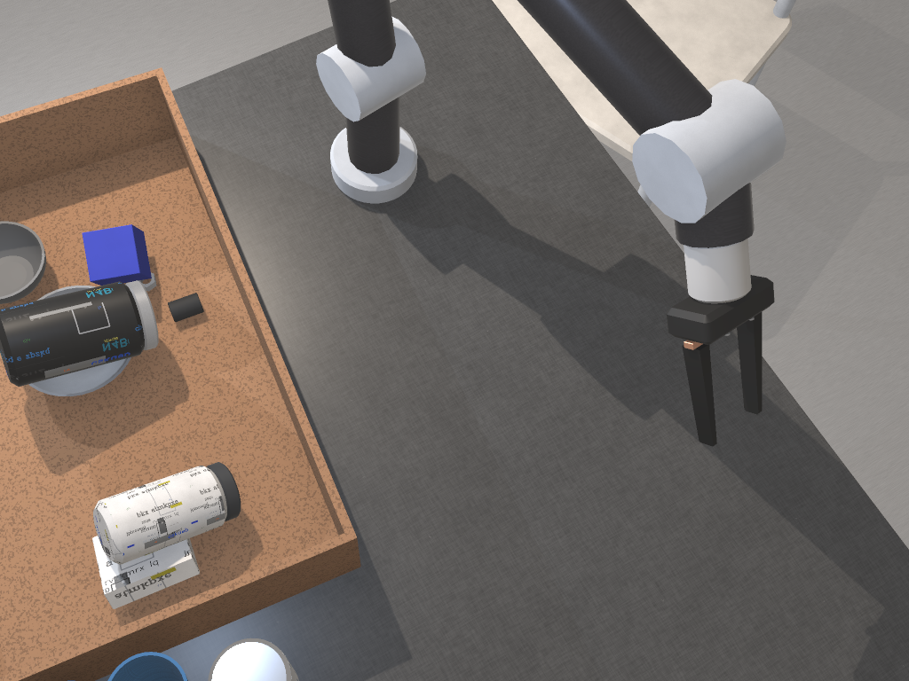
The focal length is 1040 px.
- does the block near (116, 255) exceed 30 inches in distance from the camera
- yes
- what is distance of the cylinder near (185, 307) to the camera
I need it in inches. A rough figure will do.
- about 46 inches
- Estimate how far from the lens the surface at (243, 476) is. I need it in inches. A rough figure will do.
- about 44 inches
